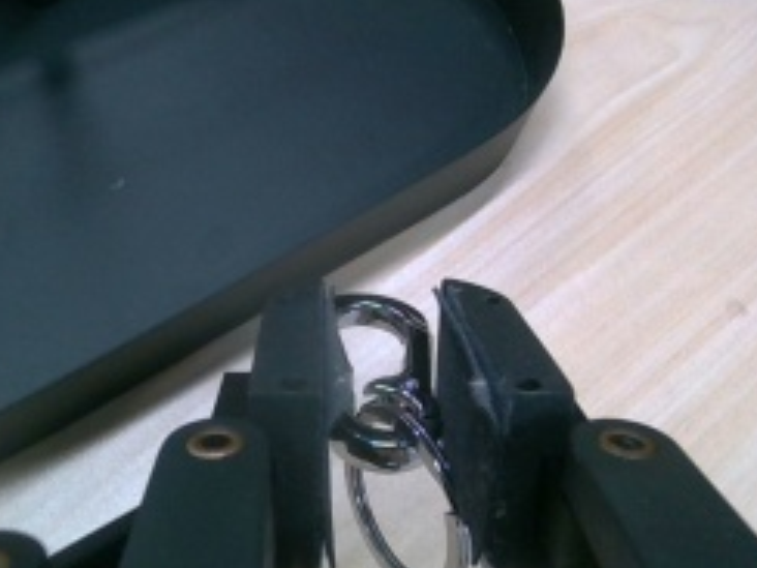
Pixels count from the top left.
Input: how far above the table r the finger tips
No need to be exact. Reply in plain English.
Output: To bring its tips level with the table, the hand must descend 0.07 metres.
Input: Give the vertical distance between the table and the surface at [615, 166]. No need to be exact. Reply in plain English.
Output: Measured up from the table, the surface at [615, 166] is at 0.00 metres.
